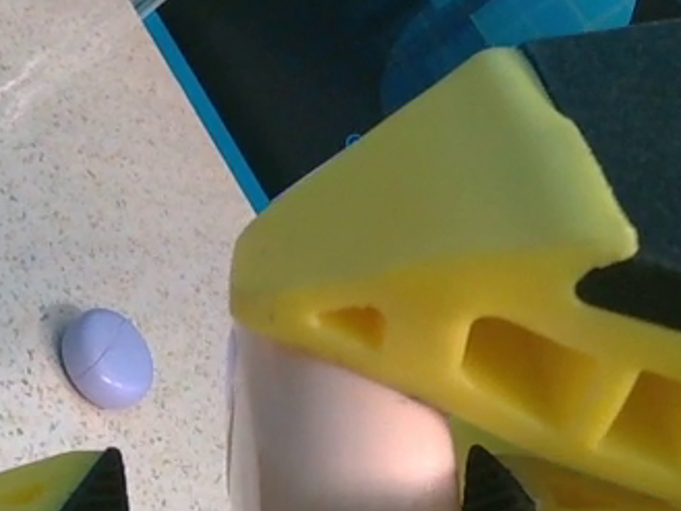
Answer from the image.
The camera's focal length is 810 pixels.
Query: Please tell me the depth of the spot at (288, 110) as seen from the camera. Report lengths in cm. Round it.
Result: 74 cm.
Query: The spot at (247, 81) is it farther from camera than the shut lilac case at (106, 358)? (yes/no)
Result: Yes.
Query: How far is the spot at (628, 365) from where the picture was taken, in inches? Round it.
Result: 3 in.
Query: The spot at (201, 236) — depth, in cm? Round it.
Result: 57 cm.
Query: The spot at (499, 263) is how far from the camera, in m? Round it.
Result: 0.07 m.
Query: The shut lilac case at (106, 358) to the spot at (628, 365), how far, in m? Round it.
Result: 0.33 m.
